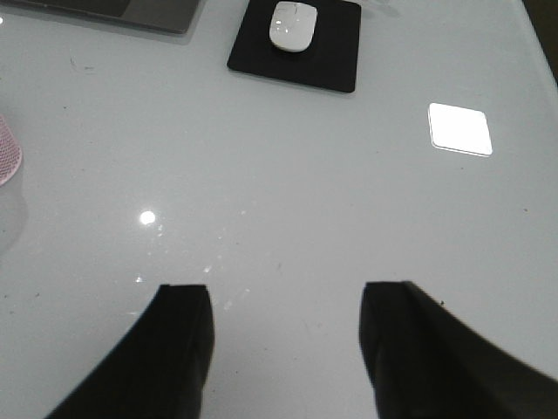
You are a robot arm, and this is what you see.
Given 20 centimetres, is the surface at column 300, row 281 nearer the camera than that? (yes/no)
Answer:
no
Given 20 centimetres, is the surface at column 323, row 394 nearer the camera than that? (yes/no)
Answer:
no
Given 70 centimetres, is the surface at column 318, row 209 nearer the camera than that? (yes/no)
Answer:
yes
